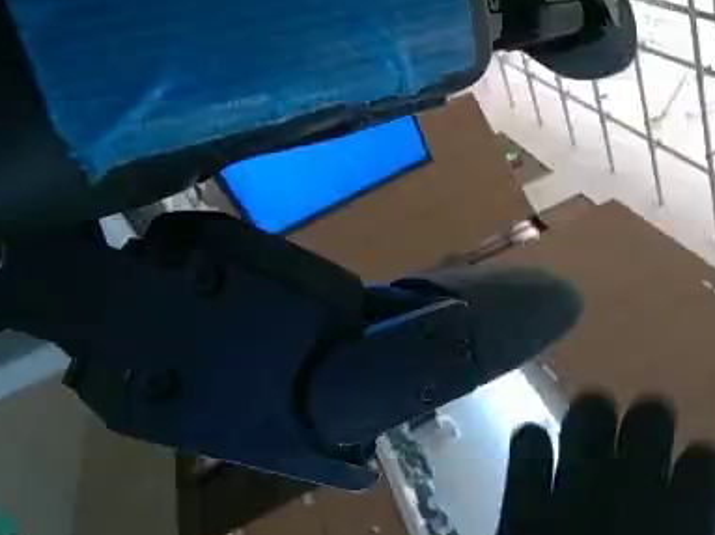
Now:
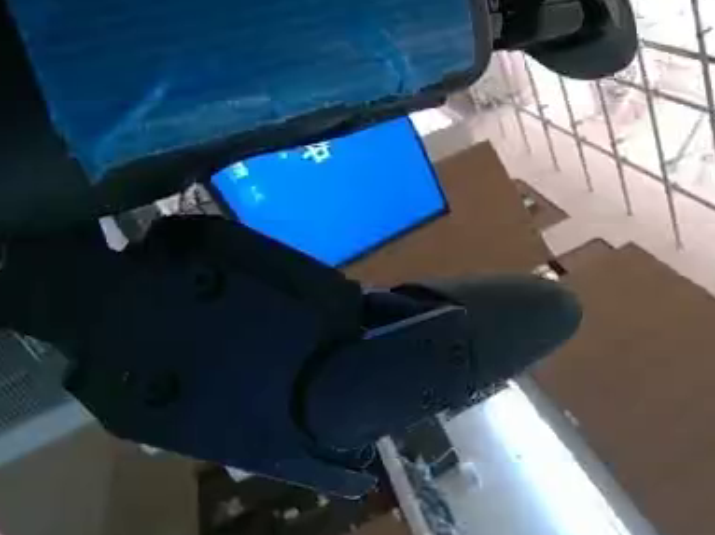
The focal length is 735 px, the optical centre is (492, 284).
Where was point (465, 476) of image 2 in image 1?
[444, 429]
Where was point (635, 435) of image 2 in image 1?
[613, 390]
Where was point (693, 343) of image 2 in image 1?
[673, 301]
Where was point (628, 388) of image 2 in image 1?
[607, 344]
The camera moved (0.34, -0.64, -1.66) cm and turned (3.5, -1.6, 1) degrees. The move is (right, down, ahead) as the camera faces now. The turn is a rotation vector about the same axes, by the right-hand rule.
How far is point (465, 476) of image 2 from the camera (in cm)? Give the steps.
Same point in image 1: (444, 429)
Lens distortion: small
With the camera's turn undone = (444, 429) rotated by (-3.5, 1.6, -1) degrees = (467, 477)
Parallax in x = 467 − 465 = 2 px, too small to triangulate
Estimated depth ≈ 298.8 cm
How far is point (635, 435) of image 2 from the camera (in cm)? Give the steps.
Same point in image 1: (613, 390)
Lens distortion: small
With the camera's turn undone = (613, 390) rotated by (-3.5, 1.6, -1) degrees = (638, 435)
Parallax in x = 638 − 635 = 3 px, too small to triangulate
Estimated depth ≈ 270.4 cm
